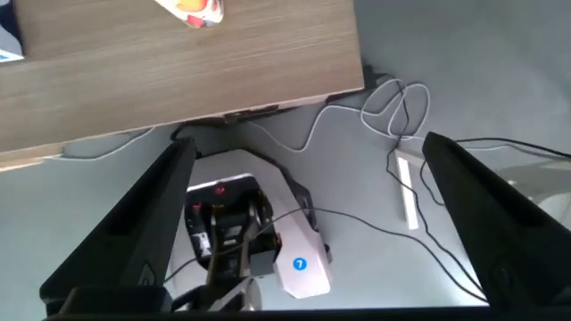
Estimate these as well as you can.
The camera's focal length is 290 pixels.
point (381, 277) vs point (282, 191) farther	point (381, 277)
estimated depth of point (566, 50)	42.3 in
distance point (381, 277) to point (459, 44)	38.8 in
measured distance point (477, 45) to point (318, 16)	38.7 in
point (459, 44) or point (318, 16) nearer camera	point (318, 16)
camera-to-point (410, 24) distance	43.9 in
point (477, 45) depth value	43.2 in
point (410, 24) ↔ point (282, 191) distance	32.0 in
